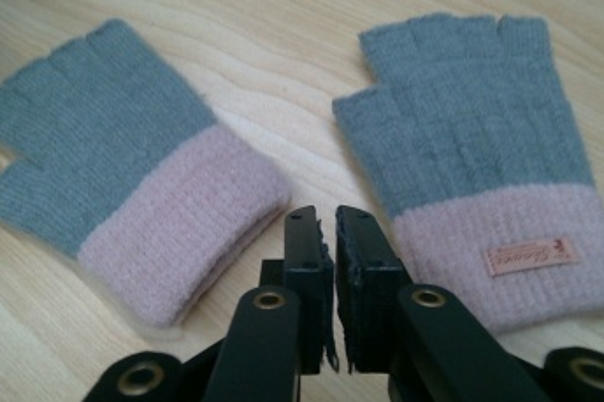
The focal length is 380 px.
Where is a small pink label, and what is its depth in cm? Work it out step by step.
Position in the image: (532, 255)
Opposite edges: (487, 262), (569, 248)
Size in pixels = √((569 - 487)² + (262 - 248)²) = 83 px
True size ≈ 3.0 cm
Distance from the camera = focal length · true size / size in pixels = 380 · 3.0 / 83 = 13.7 cm
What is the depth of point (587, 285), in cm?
13.2
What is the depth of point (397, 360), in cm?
7.2
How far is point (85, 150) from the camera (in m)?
0.176
